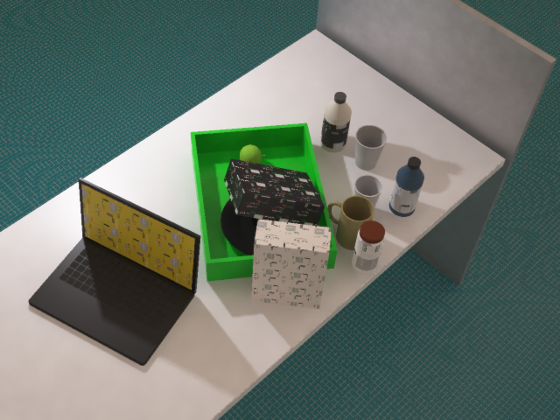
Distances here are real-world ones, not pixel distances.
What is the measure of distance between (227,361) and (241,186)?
387 mm

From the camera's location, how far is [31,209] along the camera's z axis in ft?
9.144

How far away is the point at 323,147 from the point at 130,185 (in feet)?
1.671

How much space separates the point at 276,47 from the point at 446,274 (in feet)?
3.988

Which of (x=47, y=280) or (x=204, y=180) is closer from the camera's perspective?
(x=47, y=280)

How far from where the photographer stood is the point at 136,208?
5.836 feet

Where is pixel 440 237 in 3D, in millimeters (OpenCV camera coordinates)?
(509, 87, 2614)

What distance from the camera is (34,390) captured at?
1.721 m

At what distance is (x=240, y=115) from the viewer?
7.317ft

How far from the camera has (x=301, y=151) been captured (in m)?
2.158

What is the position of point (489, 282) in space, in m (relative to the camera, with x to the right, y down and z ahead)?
(0.688, 0.237, 2.708)

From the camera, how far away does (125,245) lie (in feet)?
6.175

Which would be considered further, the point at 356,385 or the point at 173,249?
the point at 356,385

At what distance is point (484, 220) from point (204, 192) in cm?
86.5

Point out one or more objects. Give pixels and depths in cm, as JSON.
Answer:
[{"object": "mug", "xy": [347, 226], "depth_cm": 191.4}]

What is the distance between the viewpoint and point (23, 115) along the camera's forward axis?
304.3cm

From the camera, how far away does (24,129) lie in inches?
118.18

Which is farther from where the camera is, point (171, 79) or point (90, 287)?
point (171, 79)
